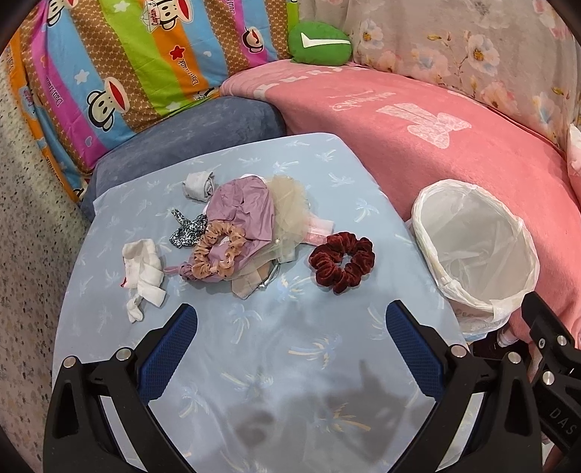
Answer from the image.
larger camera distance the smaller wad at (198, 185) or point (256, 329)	the smaller wad at (198, 185)
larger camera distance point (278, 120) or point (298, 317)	point (278, 120)
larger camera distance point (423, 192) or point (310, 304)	point (423, 192)
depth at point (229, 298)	11.0 inches
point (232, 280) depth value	10.9 inches
